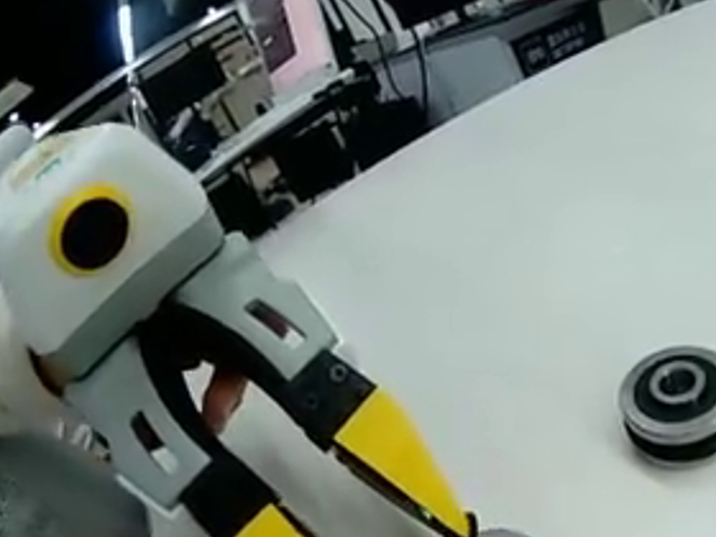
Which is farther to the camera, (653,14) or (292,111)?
(653,14)

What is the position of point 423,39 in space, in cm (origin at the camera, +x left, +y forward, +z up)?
(-28.8, 256.2, 116.6)

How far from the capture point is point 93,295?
0.154m

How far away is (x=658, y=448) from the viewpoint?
145 millimetres

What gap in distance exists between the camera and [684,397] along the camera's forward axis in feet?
0.468

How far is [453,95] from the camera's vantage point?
2400 millimetres

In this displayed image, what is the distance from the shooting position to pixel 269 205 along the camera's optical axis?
4.117 m

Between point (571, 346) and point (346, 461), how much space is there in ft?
0.405

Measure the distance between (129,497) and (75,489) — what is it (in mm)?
39

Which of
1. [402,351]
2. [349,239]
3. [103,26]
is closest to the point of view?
[402,351]

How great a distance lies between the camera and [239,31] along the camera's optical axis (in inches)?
206.21

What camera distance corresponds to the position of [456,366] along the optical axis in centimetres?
25.4

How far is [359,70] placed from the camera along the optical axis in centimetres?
79.2

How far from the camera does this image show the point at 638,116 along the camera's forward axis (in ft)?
1.381

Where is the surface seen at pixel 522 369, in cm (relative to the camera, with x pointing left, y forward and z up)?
(-7.2, 22.6, -4.4)

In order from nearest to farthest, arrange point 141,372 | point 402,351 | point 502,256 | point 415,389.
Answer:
point 141,372 < point 415,389 < point 402,351 < point 502,256

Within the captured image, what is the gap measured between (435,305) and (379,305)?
0.048 meters

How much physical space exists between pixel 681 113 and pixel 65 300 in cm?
45.3

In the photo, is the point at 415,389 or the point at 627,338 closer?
the point at 627,338

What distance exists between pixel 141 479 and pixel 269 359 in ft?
0.179

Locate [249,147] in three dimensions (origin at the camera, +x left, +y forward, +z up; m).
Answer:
(0.147, 0.704, 0.163)

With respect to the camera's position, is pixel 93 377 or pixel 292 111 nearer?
pixel 93 377

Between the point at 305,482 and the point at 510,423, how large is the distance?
3.96 inches
